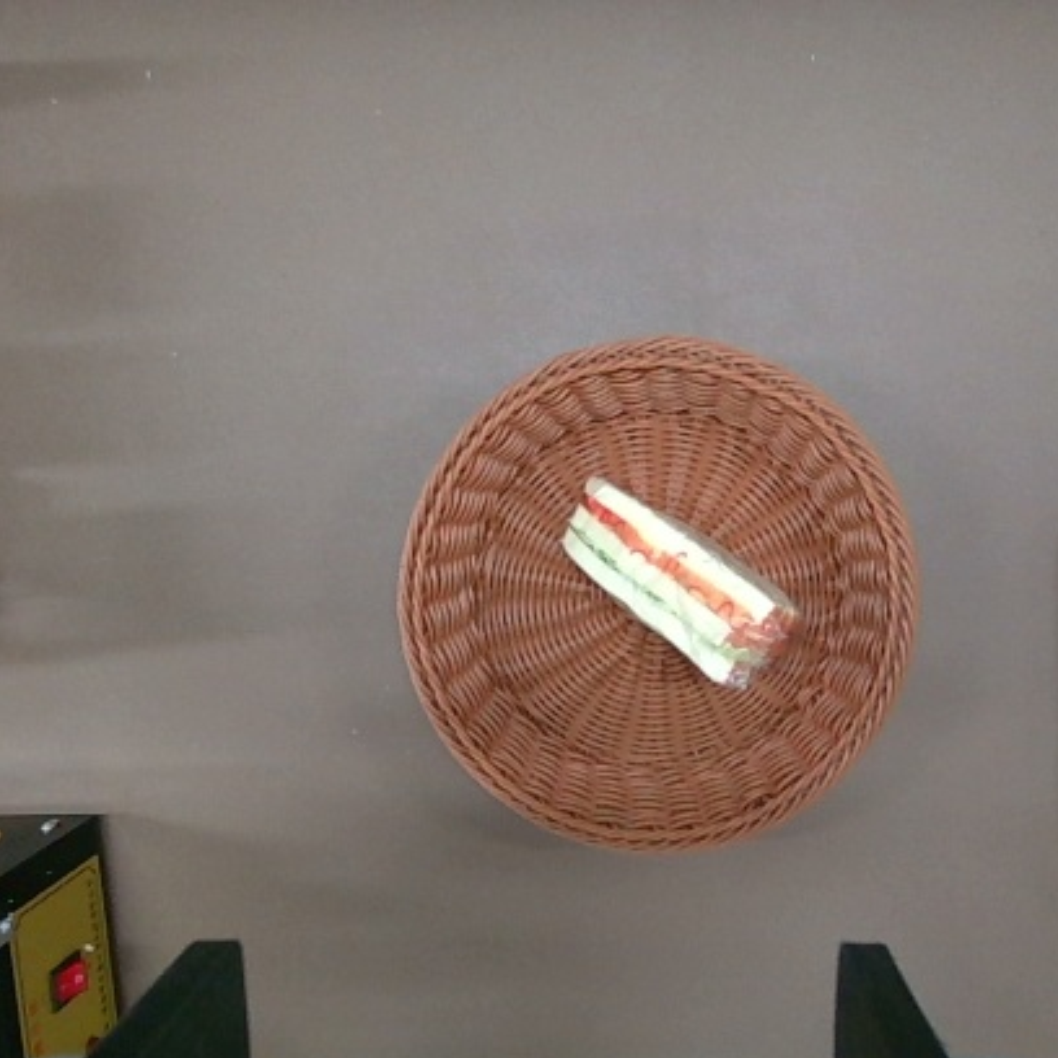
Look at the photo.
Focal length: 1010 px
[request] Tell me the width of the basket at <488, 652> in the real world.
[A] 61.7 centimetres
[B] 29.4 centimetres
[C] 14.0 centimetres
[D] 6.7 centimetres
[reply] B
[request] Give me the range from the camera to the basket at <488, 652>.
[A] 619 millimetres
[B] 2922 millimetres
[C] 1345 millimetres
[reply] A
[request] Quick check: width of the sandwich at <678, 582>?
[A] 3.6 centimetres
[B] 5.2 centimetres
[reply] B
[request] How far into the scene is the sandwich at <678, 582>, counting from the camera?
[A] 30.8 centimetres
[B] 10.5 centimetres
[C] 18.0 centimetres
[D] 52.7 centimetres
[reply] D
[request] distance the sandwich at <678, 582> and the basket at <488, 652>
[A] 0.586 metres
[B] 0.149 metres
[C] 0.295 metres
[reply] B
